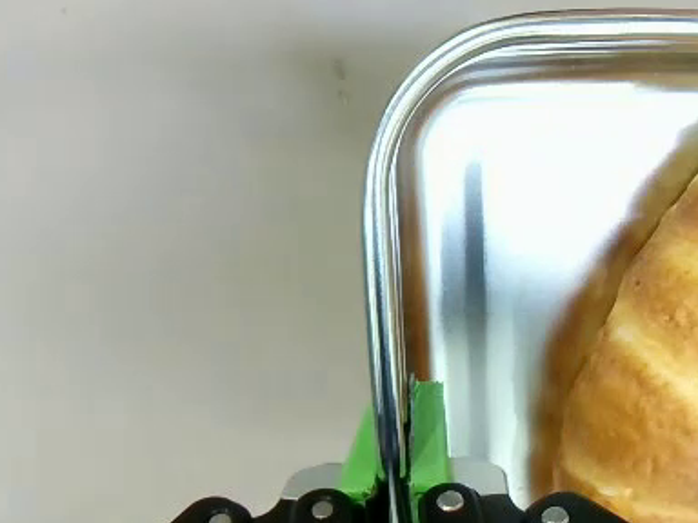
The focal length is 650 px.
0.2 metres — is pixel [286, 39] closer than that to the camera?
No.
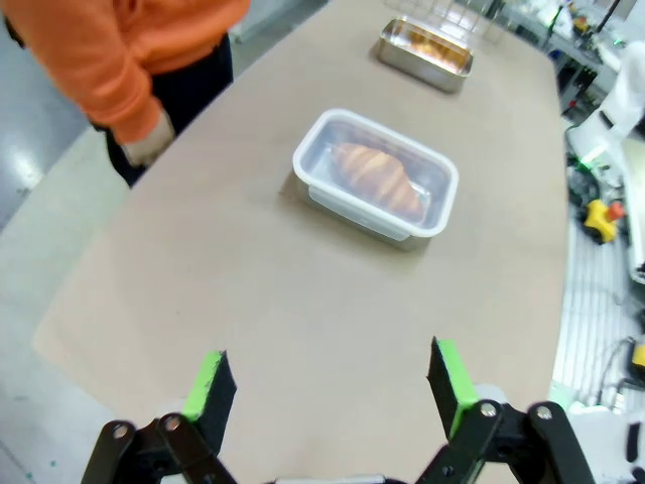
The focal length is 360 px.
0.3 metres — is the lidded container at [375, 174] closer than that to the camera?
No.
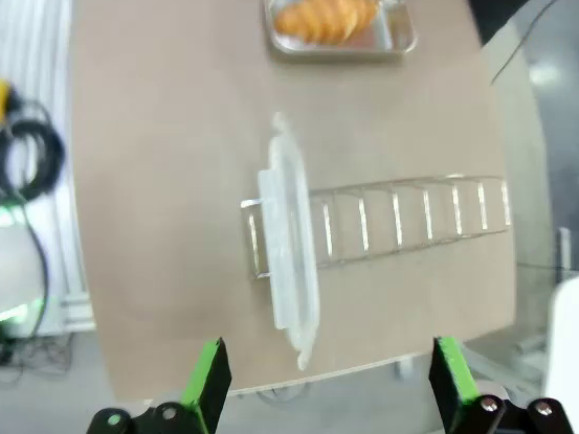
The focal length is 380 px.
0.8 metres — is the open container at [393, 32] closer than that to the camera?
Yes.
